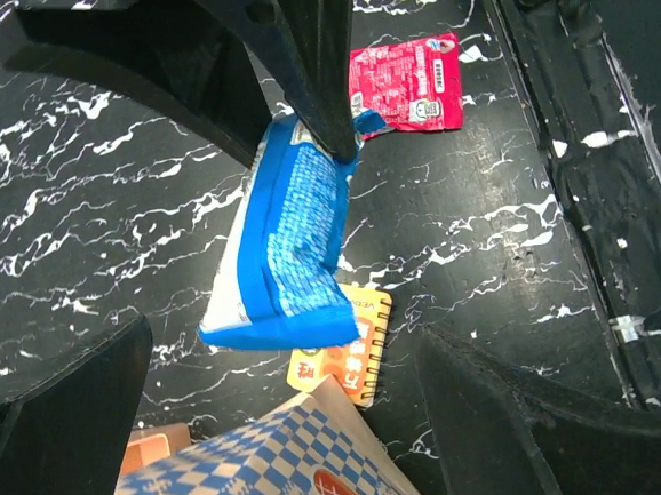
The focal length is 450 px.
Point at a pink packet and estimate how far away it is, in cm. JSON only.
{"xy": [407, 80], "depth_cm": 40.9}
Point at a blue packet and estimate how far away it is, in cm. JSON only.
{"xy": [278, 300], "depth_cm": 15.0}
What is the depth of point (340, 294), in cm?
14.5
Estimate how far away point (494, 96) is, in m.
0.40
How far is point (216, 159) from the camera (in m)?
0.47
